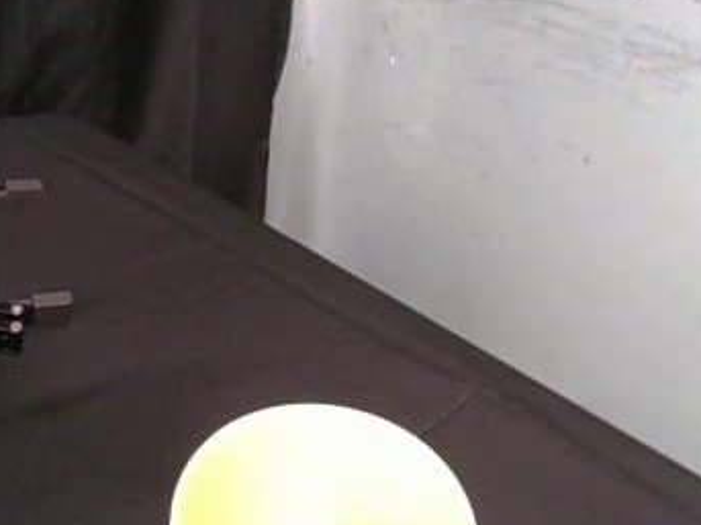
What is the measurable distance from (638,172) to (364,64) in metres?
0.329

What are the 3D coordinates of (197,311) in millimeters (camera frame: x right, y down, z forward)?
(-107, 34, 556)

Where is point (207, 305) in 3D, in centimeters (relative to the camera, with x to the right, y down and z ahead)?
(-10.1, 3.1, 56.2)

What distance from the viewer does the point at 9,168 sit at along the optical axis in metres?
0.717

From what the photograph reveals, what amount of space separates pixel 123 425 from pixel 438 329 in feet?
0.760

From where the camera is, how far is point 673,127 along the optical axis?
27.56 inches

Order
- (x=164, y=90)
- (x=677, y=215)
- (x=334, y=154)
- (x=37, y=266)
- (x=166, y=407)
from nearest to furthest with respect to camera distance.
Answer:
(x=166, y=407) < (x=37, y=266) < (x=677, y=215) < (x=164, y=90) < (x=334, y=154)

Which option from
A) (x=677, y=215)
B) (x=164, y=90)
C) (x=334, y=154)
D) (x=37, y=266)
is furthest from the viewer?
(x=334, y=154)

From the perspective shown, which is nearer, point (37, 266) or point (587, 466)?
point (587, 466)

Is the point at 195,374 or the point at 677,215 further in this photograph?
the point at 677,215

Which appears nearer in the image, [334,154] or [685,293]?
[685,293]

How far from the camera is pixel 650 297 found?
0.749 metres

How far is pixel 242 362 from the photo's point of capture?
0.510 m

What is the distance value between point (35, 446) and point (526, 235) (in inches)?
21.53

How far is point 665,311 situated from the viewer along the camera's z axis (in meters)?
0.743

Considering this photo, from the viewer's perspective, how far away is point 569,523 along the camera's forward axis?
423 mm

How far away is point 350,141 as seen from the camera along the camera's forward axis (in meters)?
0.964

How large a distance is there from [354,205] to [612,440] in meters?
0.551

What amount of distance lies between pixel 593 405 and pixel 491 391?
35.1 cm

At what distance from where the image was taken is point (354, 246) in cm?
100.8

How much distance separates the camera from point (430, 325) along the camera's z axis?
0.573m

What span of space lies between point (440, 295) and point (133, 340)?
478 millimetres

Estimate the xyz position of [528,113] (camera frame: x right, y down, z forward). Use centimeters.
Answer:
(16.3, -13.6, 79.1)
